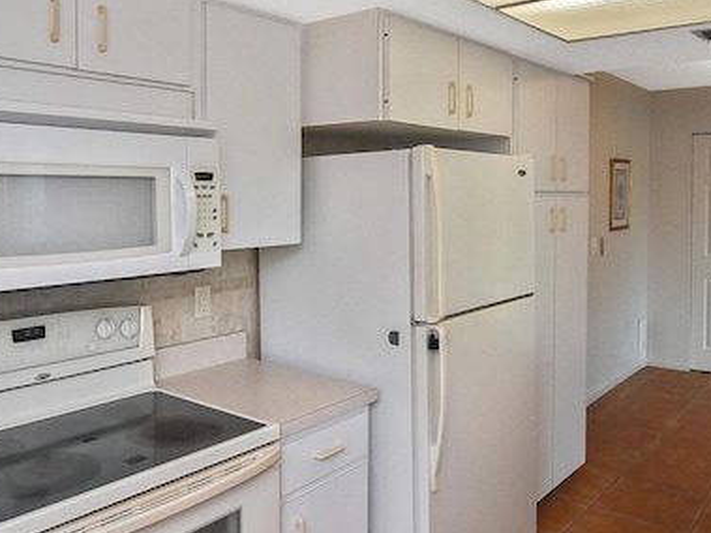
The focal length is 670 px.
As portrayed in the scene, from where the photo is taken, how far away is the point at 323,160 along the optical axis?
2.36 meters

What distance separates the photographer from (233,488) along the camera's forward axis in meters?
1.72

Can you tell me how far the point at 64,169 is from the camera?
63.1 inches

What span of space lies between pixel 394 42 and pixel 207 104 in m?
0.66

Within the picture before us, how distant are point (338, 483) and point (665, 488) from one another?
7.68 ft

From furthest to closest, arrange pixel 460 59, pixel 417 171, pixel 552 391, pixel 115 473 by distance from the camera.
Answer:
1. pixel 552 391
2. pixel 460 59
3. pixel 417 171
4. pixel 115 473

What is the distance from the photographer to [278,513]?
1.89 m

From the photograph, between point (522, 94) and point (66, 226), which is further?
point (522, 94)

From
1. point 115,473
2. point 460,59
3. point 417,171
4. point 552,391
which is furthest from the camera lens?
point 552,391

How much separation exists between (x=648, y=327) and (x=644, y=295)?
11.7 inches

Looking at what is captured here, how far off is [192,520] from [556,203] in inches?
92.5

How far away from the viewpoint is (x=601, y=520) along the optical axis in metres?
3.31

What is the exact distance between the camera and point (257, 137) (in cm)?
217

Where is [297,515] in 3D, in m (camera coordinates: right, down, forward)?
(-0.17, 0.71, 1.97)

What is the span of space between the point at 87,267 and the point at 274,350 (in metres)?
1.03

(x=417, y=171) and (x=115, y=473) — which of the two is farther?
(x=417, y=171)

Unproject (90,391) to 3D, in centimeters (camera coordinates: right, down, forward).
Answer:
(-79, 37, 202)

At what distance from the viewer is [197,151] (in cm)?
189

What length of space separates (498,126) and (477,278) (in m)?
0.80

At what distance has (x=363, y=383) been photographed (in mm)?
2317

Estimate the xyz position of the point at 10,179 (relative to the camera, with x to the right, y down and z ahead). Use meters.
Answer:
(-0.80, -0.20, 1.52)

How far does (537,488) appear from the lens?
3.22 m

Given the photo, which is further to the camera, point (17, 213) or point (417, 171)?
point (417, 171)
